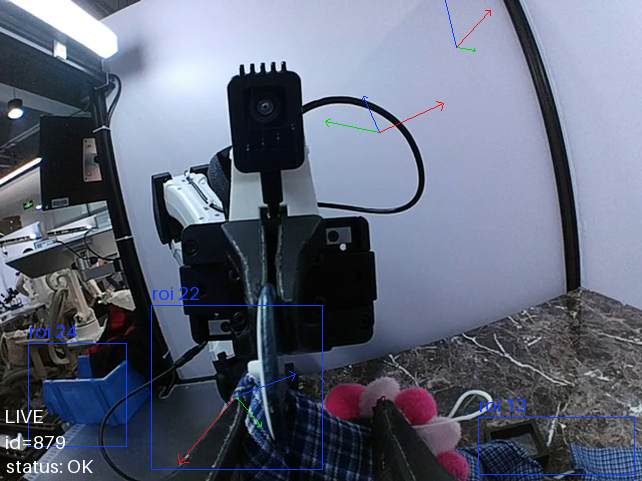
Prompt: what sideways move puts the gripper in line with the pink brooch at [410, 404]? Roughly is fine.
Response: Right by 34 mm

